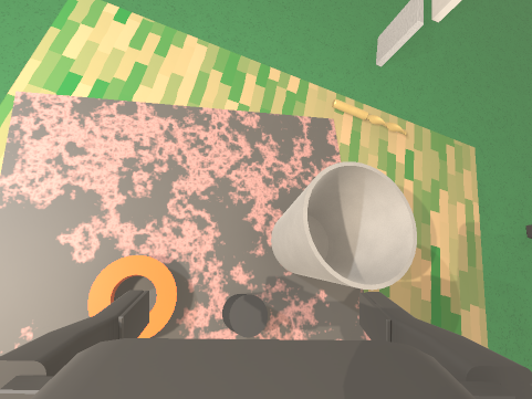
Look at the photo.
### From the hand camera, give the cap's vertical offset from the gripper centerline. I need it in centimeters.
down: 4

### Is the roll of tape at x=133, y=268 on the left or right of the gripper as seen in the photo?
left

### What do the fingertips have to move, sideways, up/down and forward/back, to reach the cup? I need it in centimeters.
right: 8, up: 1, forward: 14

### does the gripper need to shift right to line up with the drill bit
Yes

### you need to point at the drill bit - up or down in your camera picture?
up

### Sideways and up-down adjustment to point the claw at the point at x=40, y=103? I need it in centimeters.
left: 19, up: 12

